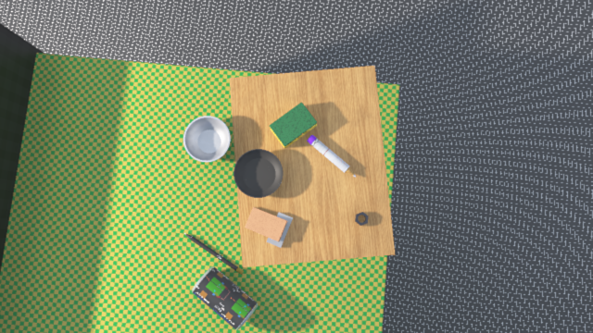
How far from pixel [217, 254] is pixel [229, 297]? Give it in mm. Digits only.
102
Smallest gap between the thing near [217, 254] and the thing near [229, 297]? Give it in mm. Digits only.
21
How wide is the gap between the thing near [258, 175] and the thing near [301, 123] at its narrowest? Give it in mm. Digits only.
27
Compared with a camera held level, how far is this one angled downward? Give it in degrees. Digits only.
83
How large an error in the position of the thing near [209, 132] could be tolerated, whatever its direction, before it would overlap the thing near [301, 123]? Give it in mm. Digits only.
84
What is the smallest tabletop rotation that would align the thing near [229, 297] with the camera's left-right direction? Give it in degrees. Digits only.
39
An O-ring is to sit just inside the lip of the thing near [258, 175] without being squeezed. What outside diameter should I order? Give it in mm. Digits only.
100
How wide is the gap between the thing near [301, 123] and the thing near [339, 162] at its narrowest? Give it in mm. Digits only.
11
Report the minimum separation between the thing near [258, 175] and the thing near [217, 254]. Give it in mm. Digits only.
135
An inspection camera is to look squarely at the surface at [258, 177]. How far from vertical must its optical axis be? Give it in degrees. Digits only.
0
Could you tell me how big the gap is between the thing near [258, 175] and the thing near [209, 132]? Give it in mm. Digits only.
30
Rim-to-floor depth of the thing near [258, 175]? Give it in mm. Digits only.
22
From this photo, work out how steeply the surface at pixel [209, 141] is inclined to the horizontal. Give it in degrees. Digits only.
0
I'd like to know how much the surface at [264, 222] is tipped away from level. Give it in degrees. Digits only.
11
